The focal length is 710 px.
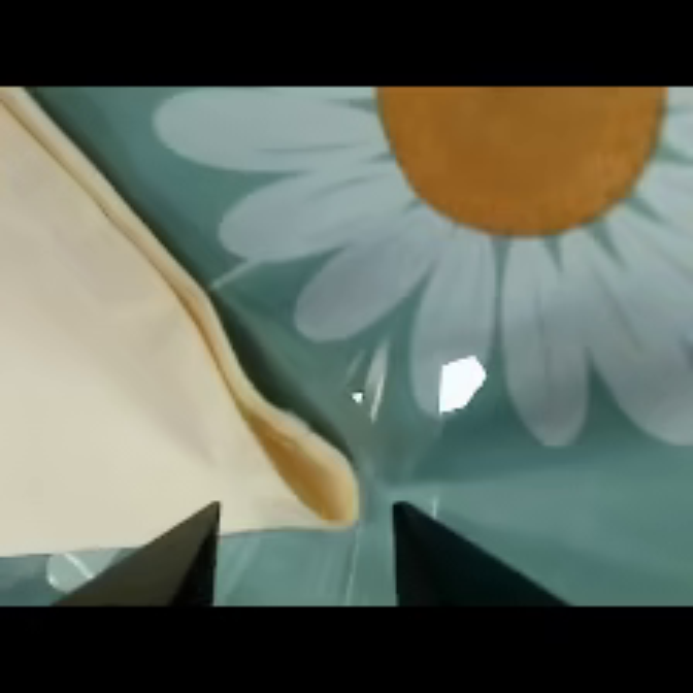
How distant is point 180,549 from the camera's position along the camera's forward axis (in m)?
0.158

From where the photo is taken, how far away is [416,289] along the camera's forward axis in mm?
145

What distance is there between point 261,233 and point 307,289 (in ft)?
0.052

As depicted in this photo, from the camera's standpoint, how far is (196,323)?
172 mm

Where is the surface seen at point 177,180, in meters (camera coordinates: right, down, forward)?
(-0.026, -0.043, 0.150)

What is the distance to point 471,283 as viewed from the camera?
0.138m

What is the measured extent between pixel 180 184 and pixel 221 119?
2.0 centimetres

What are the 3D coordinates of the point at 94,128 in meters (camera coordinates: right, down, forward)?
(-0.043, -0.054, 0.149)

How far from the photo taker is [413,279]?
0.144 m

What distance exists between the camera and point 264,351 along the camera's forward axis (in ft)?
0.575

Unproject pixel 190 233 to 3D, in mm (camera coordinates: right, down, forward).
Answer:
(-25, -34, 160)

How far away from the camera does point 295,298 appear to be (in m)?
0.160

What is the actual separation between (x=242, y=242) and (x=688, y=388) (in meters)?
0.094

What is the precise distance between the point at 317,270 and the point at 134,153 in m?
0.046

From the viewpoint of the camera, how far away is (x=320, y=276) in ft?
0.502

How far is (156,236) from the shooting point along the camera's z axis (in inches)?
6.45

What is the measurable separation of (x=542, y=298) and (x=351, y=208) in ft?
0.132

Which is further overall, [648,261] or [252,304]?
[252,304]
